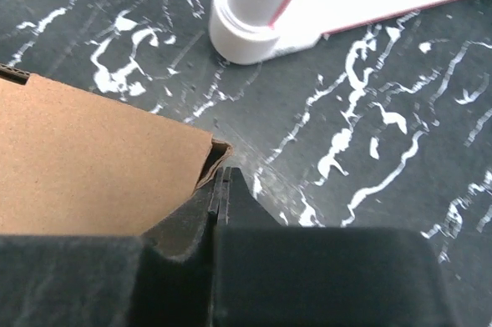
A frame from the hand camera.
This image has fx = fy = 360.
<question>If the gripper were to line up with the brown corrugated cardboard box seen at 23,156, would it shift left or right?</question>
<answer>Left.</answer>
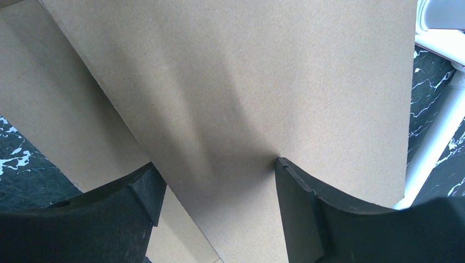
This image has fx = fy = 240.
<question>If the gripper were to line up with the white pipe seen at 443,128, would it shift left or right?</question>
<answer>Right.</answer>
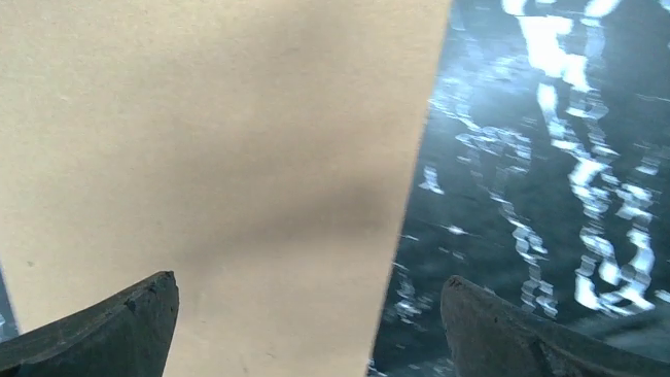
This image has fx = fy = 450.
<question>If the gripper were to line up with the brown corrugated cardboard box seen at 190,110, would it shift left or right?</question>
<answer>Left.</answer>
